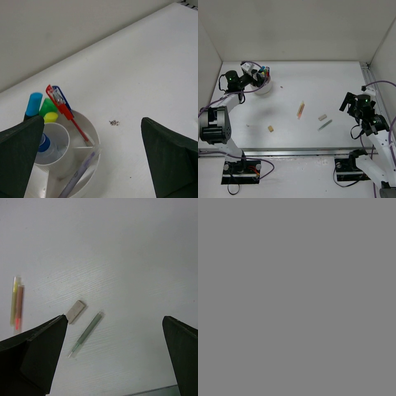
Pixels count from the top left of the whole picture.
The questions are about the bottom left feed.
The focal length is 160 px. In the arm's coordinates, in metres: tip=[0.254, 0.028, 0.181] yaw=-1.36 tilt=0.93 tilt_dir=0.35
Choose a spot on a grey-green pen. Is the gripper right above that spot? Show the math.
Grey-green pen: pixel (85, 334)
Where the gripper would land: (131, 311)
Gap right in the picture ≈ -0.096 m
Gap up in the picture ≈ -0.048 m
Picture right, in the arm's axes = (cos(yaw), sin(yaw)) = (cos(-1.36), sin(-1.36)) = (0.209, -0.978)
Picture up, in the arm's axes = (-sin(yaw), cos(yaw)) = (0.978, 0.209)
Move = gap right × picture right + gap up × picture up = -0.096 × (0.209, -0.978) + (-0.048) × (0.978, 0.209) = (-0.067, 0.084) m
New position = tip + move = (0.254, 0.028) + (-0.067, 0.084) = (0.187, 0.112) m
Length of the move = √((-0.067)² + 0.084²) = 0.107 m
Lined up (within 0.02 m)? 0.107 ≥ 0.02, so no
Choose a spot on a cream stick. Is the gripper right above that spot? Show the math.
Cream stick: pixel (14, 299)
Where the gripper would land: (131, 311)
Gap right in the picture ≈ -0.276 m
Gap up in the picture ≈ 0.027 m
Picture right, in the arm's axes = (cos(yaw), sin(yaw)) = (cos(-1.36), sin(-1.36)) = (0.209, -0.978)
Picture up, in the arm's axes = (-sin(yaw), cos(yaw)) = (0.978, 0.209)
Move = gap right × picture right + gap up × picture up = -0.276 × (0.209, -0.978) + 0.027 × (0.978, 0.209) = (-0.031, 0.276) m
New position = tip + move = (0.254, 0.028) + (-0.031, 0.276) = (0.223, 0.304) m
Length of the move = √((-0.031)² + 0.276²) = 0.278 m
Lined up (within 0.02 m)? 0.278 ≥ 0.02, so no
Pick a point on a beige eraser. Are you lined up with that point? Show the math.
Beige eraser: pixel (76, 310)
Where the gripper would land: (131, 311)
Gap right in the picture ≈ -0.118 m
Gap up in the picture ≈ 0.003 m
Picture right, in the arm's axes = (cos(yaw), sin(yaw)) = (cos(-1.36), sin(-1.36)) = (0.209, -0.978)
Picture up, in the arm's axes = (-sin(yaw), cos(yaw)) = (0.978, 0.209)
Move = gap right × picture right + gap up × picture up = -0.118 × (0.209, -0.978) + 0.003 × (0.978, 0.209) = (-0.022, 0.116) m
New position = tip + move = (0.254, 0.028) + (-0.022, 0.116) = (0.232, 0.144) m
Length of the move = √((-0.022)² + 0.116²) = 0.118 m
Lined up (within 0.02 m)? 0.118 ≥ 0.02, so no
